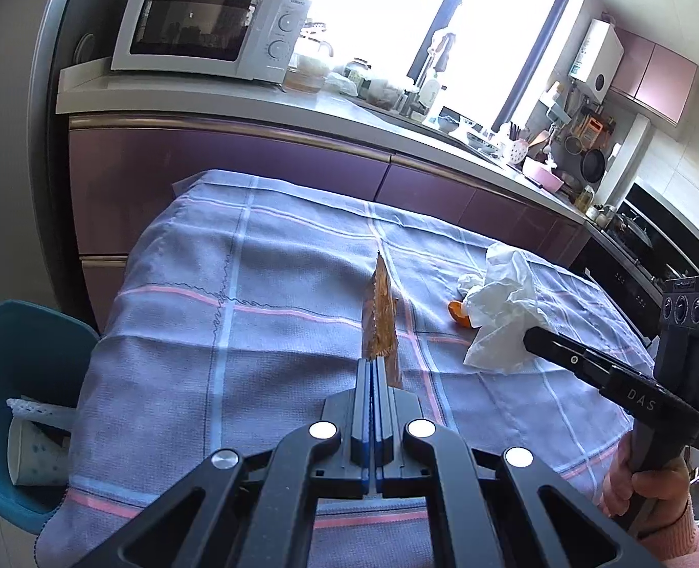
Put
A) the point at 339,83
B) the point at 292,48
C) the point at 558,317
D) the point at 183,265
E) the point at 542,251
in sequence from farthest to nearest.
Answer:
the point at 542,251
the point at 339,83
the point at 292,48
the point at 558,317
the point at 183,265

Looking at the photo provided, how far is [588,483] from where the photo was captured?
0.639ft

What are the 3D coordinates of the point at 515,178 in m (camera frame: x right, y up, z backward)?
(0.623, 0.406, -1.029)

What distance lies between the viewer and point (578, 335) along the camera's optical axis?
414 millimetres

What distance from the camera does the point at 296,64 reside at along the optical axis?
72.0 cm

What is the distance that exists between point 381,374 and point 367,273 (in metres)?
0.206

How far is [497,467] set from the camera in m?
0.064

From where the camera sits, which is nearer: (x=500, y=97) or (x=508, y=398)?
(x=508, y=398)

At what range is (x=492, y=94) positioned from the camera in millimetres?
1414

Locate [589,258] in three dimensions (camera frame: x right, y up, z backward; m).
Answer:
(1.300, 0.144, -1.342)

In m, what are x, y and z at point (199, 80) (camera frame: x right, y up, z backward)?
(-0.336, 0.443, -0.525)

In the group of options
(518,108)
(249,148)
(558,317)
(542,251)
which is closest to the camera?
(558,317)

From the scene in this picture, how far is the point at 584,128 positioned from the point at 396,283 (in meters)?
2.207

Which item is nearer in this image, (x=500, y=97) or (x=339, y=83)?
(x=339, y=83)

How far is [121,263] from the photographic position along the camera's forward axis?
582 mm

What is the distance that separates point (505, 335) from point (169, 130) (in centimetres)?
60.1

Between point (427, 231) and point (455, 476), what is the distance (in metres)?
0.435

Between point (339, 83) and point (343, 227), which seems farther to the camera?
point (339, 83)

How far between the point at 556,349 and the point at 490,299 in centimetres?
6.1

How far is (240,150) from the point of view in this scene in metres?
0.549

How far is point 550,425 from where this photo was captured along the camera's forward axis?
24.6 centimetres

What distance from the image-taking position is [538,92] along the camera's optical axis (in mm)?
1330

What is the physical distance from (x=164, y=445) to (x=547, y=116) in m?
2.047
